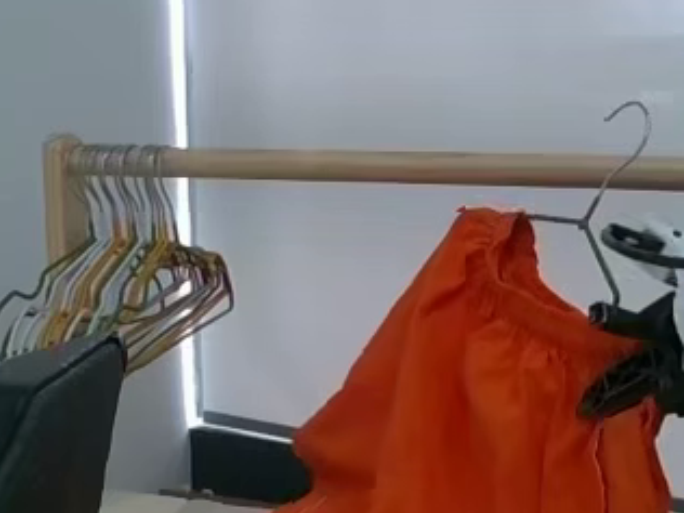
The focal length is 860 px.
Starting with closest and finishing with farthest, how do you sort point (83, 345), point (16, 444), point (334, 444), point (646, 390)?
point (16, 444) → point (83, 345) → point (646, 390) → point (334, 444)

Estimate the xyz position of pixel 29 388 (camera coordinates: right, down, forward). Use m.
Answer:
(-0.029, 0.012, 0.078)

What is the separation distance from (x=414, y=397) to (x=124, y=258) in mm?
307

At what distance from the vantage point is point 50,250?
2.601 feet

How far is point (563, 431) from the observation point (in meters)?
0.556

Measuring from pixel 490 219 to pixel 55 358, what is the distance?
22.67 inches

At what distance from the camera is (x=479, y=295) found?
2.057 ft

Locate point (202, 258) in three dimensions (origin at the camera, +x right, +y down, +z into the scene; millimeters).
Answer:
(-141, 2, 871)

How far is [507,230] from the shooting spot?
626 millimetres

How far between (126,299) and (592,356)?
38.9 centimetres

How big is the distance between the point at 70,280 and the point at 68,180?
0.099 m

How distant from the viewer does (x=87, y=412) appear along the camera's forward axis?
0.293ft

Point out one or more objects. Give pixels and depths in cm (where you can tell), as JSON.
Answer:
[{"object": "wire hanger", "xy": [587, 219]}, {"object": "wooden rail", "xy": [457, 172], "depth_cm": 67.7}]

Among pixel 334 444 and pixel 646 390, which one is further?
pixel 334 444

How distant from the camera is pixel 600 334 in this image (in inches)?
21.17

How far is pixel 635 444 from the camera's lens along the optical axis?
53.1 cm

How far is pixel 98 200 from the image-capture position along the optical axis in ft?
2.627

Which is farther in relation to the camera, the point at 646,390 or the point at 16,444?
the point at 646,390
